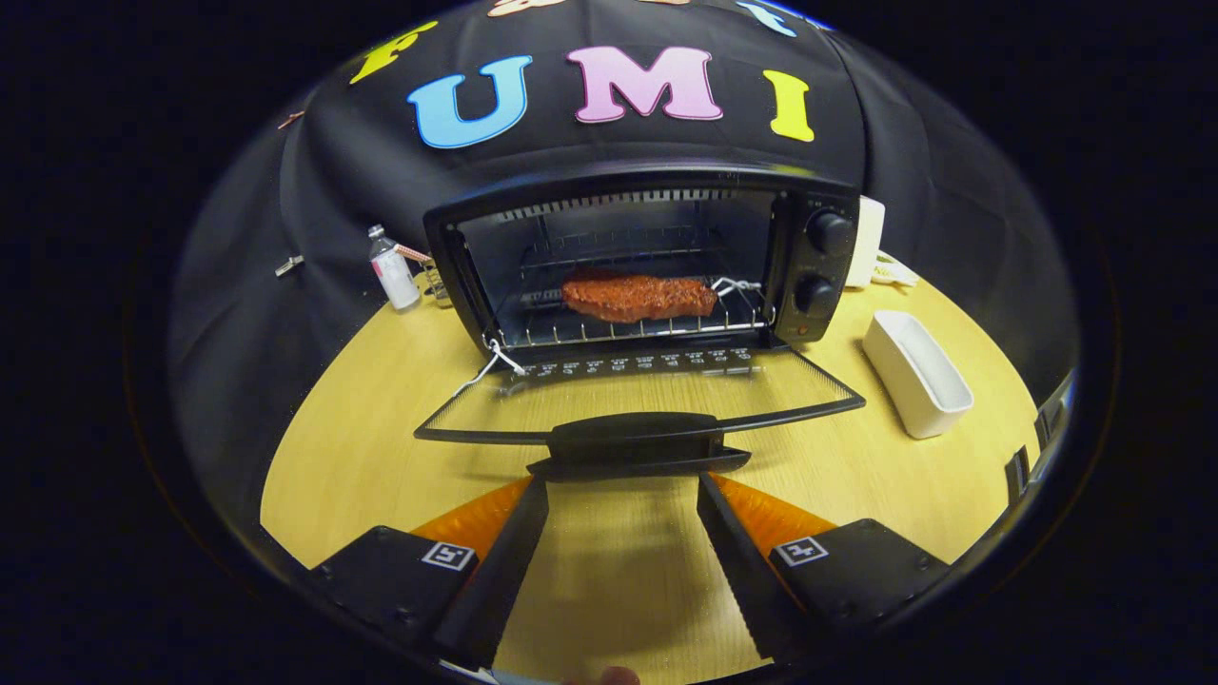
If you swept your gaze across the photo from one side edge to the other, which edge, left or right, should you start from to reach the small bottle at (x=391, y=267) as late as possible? right
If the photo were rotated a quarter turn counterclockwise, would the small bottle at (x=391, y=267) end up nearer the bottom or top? bottom
